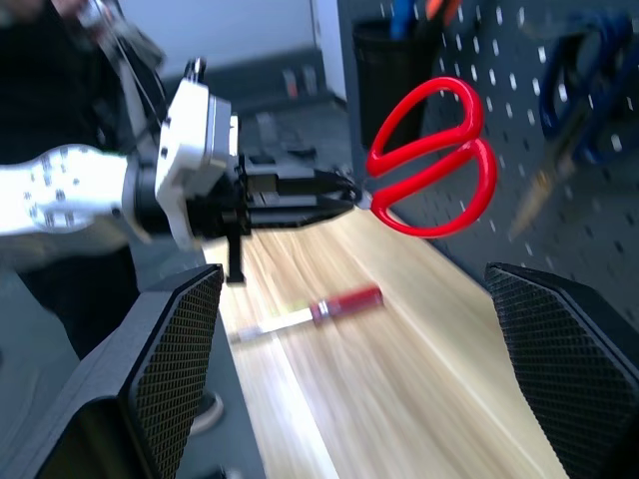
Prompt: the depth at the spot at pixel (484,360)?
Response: 36.9 centimetres

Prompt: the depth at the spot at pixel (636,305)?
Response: 27.1 centimetres

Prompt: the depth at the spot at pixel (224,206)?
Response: 23.1 centimetres

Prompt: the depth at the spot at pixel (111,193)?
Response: 22.9 centimetres

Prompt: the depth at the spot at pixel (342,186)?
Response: 26.2 centimetres

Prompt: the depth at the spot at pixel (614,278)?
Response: 28.0 centimetres

